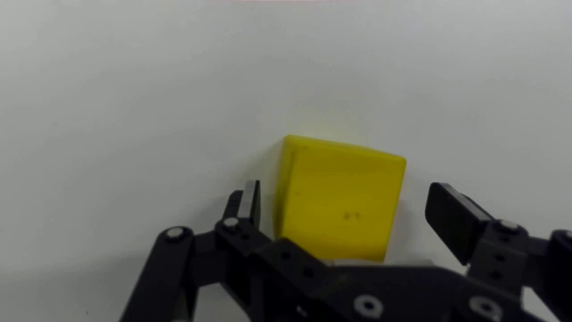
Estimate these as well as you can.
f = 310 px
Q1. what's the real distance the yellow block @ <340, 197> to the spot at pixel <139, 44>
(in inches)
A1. around 5.2 in

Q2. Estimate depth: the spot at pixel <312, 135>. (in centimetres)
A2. around 17.7 cm

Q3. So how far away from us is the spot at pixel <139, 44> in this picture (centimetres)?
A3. around 16.4 cm

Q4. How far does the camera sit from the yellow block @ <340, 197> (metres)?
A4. around 0.143 m

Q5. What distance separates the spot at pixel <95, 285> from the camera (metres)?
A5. around 0.179 m

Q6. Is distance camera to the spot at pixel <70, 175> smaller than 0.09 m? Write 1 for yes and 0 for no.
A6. 0

